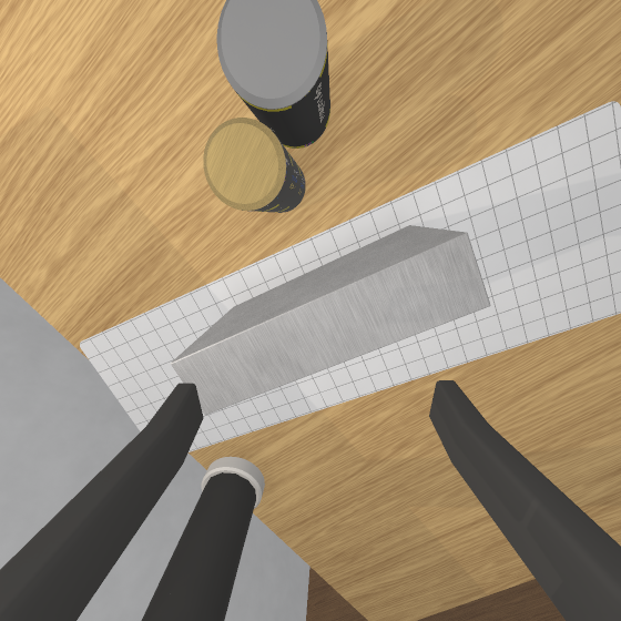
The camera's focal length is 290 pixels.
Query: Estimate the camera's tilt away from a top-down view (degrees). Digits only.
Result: 19
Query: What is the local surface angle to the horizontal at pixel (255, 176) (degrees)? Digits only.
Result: 0
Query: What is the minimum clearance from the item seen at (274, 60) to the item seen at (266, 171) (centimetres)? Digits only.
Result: 1.0
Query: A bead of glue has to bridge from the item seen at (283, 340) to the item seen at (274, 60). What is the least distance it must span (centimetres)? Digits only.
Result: 11.4
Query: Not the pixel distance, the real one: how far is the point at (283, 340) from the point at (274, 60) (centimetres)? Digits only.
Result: 17.1
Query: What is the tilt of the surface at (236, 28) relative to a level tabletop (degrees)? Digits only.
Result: 0
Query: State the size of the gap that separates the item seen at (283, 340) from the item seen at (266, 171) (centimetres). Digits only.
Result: 6.7
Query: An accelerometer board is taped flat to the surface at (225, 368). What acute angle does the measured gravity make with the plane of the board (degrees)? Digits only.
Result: 90
